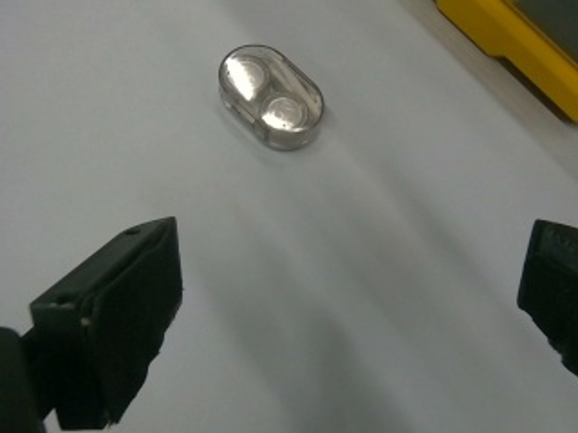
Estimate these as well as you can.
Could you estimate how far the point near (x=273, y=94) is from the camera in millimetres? Measured from the camera, the point near (x=273, y=94) is 209 millimetres away.
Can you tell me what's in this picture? A robot gripper's two black fingers are open over a pale surface with a small clear rounded container on it and part of a yellow and dark object in the top right corner.
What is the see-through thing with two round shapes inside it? It's a small clear plastic case with rounded ends, and it looks like a contact lens case.
